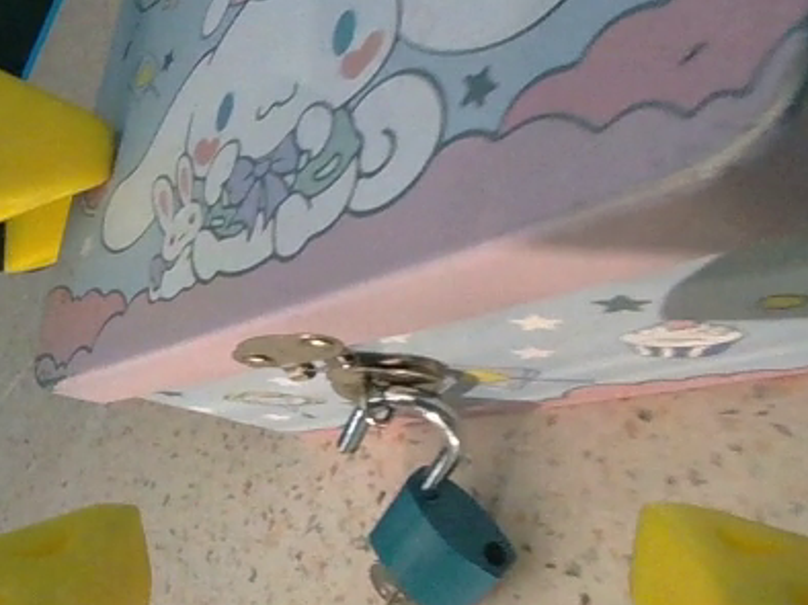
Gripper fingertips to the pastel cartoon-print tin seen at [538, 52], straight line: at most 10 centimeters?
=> Yes
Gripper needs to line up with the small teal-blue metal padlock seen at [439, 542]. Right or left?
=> Right
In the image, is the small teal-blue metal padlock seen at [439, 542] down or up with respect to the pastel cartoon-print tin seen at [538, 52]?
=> Down
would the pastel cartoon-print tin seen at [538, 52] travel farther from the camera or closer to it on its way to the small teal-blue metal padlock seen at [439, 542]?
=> Farther
